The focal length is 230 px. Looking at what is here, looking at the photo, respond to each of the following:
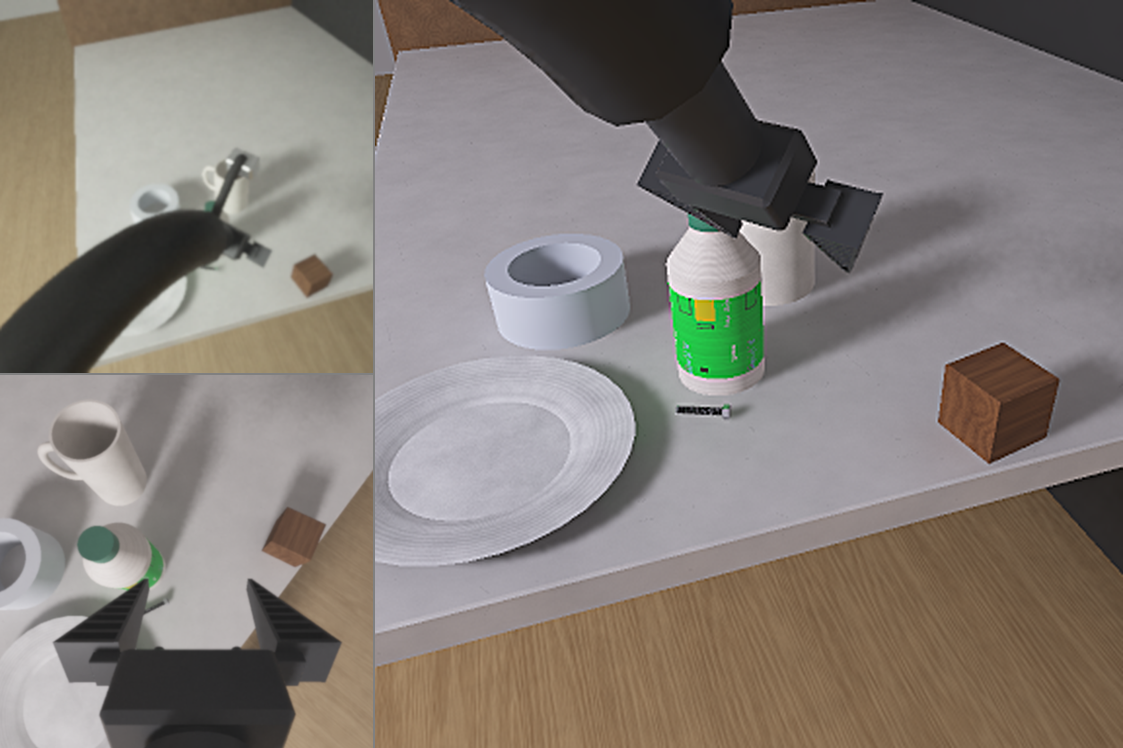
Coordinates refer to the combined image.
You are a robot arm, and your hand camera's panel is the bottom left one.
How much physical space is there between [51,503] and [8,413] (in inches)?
7.41

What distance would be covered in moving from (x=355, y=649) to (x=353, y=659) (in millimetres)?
42

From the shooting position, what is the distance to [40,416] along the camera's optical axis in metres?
0.386

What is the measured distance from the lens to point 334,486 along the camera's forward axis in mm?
316

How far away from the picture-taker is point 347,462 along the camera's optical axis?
32.1cm

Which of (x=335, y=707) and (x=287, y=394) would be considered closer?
(x=287, y=394)

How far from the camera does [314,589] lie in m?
1.029

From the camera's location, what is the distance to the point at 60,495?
35.5 cm

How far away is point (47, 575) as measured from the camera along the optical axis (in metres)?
0.303

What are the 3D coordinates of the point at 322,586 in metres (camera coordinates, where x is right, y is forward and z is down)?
(0.640, 1.028, 0.114)

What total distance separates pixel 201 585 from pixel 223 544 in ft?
0.211

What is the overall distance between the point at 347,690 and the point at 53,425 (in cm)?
128.2

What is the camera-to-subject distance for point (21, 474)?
0.368m

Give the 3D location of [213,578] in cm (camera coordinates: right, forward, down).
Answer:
(3.8, 31.0, 2.2)

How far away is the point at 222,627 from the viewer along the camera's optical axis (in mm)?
298

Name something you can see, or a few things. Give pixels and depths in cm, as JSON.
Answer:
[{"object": "bolt", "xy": [157, 605], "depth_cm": 30.4}, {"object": "mug", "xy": [90, 439], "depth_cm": 30.1}, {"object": "bottle", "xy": [120, 556], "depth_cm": 20.6}, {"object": "plate", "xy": [42, 709], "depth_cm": 29.9}, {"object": "cube", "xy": [294, 537], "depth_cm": 26.0}]

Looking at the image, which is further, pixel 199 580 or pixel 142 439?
pixel 142 439

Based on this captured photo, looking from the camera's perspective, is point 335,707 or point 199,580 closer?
point 199,580
